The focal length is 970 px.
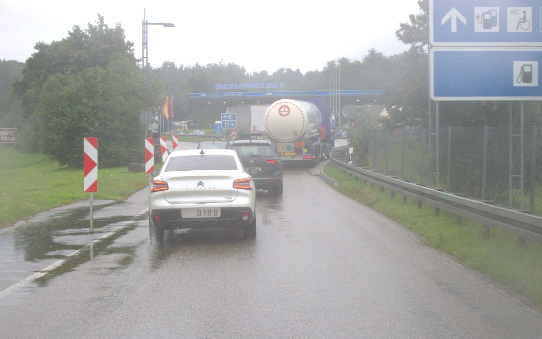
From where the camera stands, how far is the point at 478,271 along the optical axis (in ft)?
39.8

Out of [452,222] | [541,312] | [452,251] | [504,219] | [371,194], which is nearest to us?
[541,312]

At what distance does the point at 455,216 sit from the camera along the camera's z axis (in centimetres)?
1833

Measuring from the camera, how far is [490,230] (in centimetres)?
1558

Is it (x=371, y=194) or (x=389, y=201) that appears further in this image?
(x=371, y=194)

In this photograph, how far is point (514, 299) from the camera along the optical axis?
988 centimetres

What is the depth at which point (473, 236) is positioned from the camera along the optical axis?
51.1 feet

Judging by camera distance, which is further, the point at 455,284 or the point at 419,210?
the point at 419,210

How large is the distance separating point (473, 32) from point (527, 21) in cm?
132

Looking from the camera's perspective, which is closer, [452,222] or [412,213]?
[452,222]

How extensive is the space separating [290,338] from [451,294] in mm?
2842

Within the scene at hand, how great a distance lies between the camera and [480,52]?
2332 centimetres

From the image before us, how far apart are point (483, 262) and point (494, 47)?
1173 centimetres

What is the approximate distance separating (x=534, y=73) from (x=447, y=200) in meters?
7.25

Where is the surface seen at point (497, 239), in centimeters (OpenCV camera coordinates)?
(351, 112, 1486)

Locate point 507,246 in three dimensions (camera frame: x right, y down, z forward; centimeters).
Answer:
(343, 115, 1396)

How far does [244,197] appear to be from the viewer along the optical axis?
15060 millimetres

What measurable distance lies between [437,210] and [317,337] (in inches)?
494

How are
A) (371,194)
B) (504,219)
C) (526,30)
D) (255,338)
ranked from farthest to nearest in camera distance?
(371,194)
(526,30)
(504,219)
(255,338)

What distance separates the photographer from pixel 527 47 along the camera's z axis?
2348 cm

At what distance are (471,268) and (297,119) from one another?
3309cm

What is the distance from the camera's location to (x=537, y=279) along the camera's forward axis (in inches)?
428

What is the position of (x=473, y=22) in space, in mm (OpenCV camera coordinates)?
(4918, -3429, 23320)
